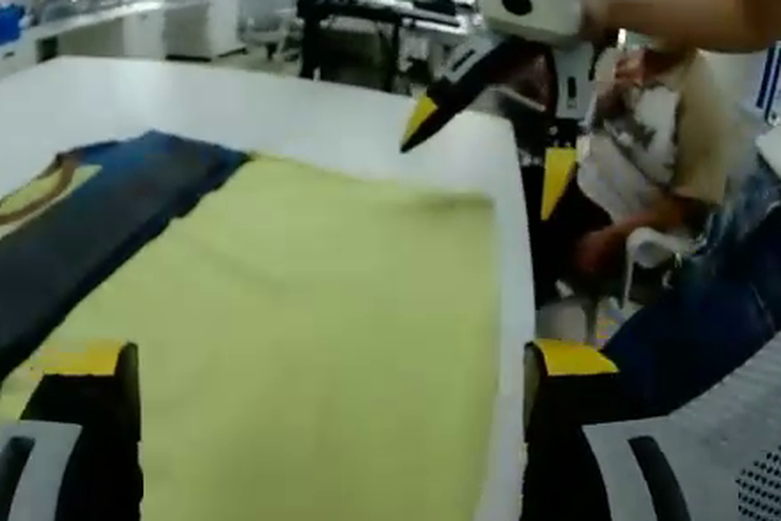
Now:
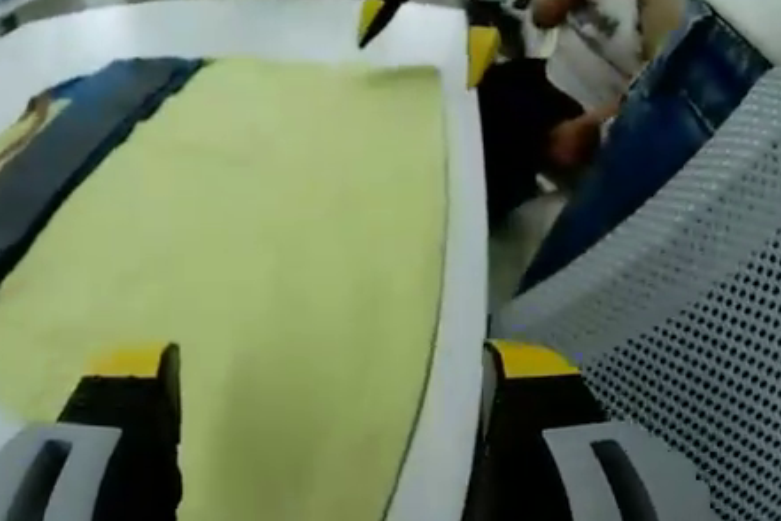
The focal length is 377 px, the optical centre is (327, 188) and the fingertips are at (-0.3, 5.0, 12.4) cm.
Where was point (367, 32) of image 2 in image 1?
[412, 137]
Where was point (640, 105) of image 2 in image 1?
[704, 280]
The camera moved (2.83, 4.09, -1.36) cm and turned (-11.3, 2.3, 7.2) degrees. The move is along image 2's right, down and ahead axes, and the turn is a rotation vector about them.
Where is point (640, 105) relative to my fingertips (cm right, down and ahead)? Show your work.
In image 1: (704, 280)
Lens distortion: too large to triangulate
Depth ≈ 13.8 cm
Right of the camera ≈ 15.8 cm
Down from the camera ≈ -4.2 cm
From the fingertips = (right, down, depth) - fingertips = (15.8, -4.2, 13.8) - (-0.3, 5.0, 12.4) = (16.1, -9.2, 1.4) cm
Would closing now pinch that exact spot? no
